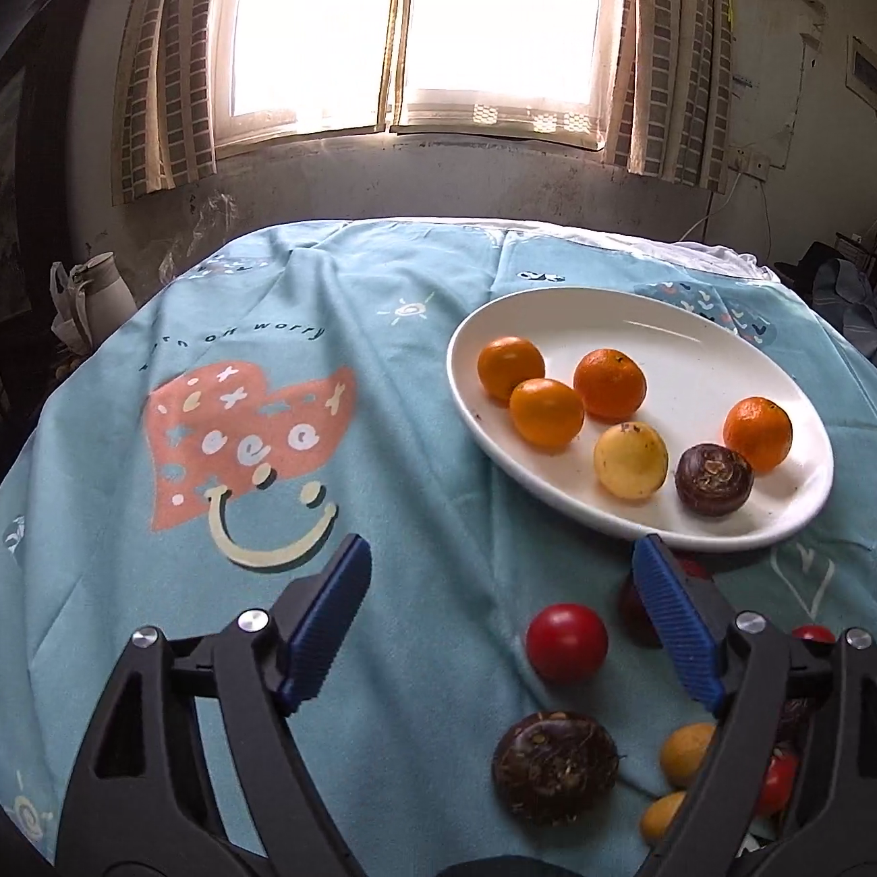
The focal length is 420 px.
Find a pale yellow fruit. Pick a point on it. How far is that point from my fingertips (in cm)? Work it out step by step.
Where the fingertips would meet: at (499, 536), depth ≈ 13.1 cm
Pale yellow fruit: at (631, 461), depth ≈ 17.8 cm
Ahead = object depth - fingertip depth = 17.8 - 13.1 = 4.7 cm
Right of the fingertips ≈ 5.9 cm
Down from the fingertips ≈ -2.0 cm
Total distance = sqrt(ahead^2 + right^2 + down^2) = sqrt(4.7^2 + 5.9^2 + (-2.0)^2) = 7.8 cm
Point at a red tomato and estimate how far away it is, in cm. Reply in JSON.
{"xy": [565, 642], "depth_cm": 12.6}
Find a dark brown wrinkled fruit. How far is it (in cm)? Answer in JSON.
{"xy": [714, 478], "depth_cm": 18.4}
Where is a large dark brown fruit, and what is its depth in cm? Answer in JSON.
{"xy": [554, 766], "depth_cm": 9.6}
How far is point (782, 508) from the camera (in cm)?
18.7
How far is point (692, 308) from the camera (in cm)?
36.4
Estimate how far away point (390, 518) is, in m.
0.171
